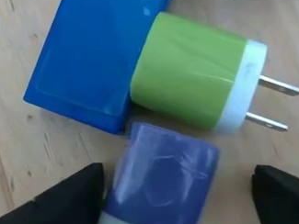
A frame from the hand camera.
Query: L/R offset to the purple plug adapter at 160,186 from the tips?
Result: left: 7 millimeters
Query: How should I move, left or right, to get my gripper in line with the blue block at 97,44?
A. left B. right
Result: A
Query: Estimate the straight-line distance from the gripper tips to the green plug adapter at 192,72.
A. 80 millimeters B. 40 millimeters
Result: B
